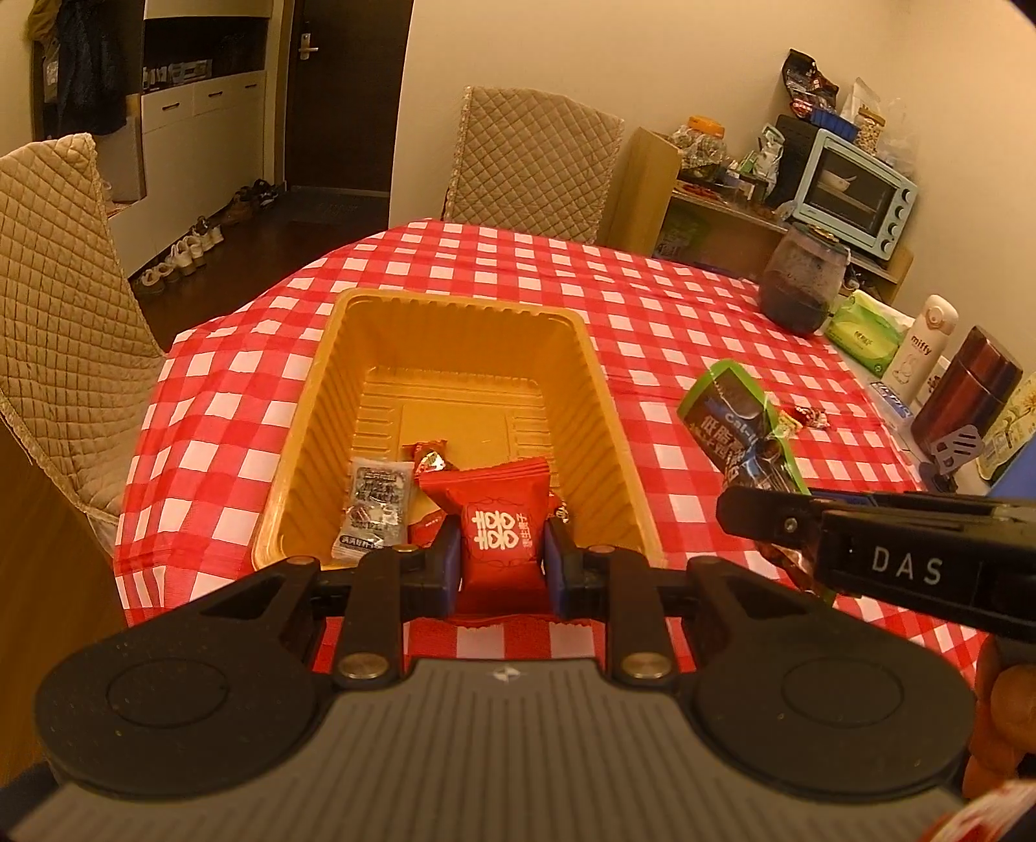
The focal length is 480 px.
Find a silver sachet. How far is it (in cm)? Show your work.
Pixel: (376, 502)
Opposite edges: (347, 507), (407, 516)
Size in the image = sqrt((407 - 347)^2 + (516 - 507)^2) = 61 px
Actual size ≈ 3.9 cm
Depth = focal length * actual size / size in the image = 480 * 3.9 / 61 = 30.7 cm
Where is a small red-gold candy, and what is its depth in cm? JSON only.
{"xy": [428, 457], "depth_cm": 33.6}
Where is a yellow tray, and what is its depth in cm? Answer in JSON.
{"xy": [454, 324], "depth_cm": 41.9}
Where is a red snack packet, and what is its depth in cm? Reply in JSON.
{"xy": [496, 528], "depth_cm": 14.3}
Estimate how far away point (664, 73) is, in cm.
115.9
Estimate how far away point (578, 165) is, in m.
1.183
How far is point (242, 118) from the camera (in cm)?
217.2
